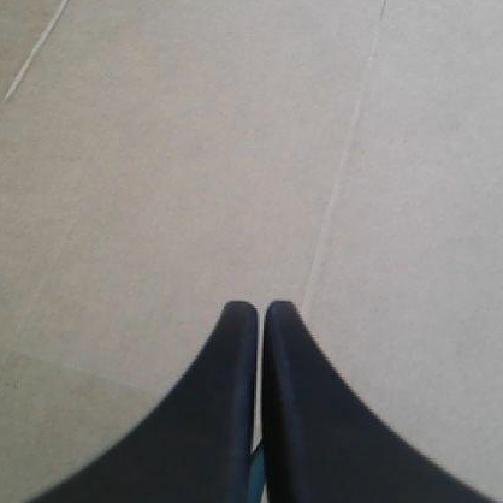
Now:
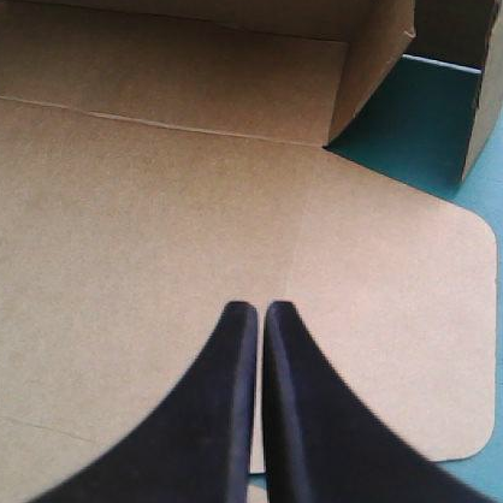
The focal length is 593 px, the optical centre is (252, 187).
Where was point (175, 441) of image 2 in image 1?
on the gripper
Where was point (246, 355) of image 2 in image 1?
on the gripper
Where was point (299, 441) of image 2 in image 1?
on the gripper
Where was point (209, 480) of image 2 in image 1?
on the gripper
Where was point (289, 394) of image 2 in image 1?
on the gripper
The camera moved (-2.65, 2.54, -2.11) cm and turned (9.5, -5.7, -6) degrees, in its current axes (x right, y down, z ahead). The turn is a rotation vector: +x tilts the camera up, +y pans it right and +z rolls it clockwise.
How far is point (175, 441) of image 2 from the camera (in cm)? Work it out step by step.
In image 1: it moves with the camera, so can't triangulate
Depth by eye ≈ 7.2 cm
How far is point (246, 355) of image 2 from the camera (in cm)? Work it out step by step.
In image 1: it moves with the camera, so can't triangulate
Depth by eye ≈ 9.5 cm
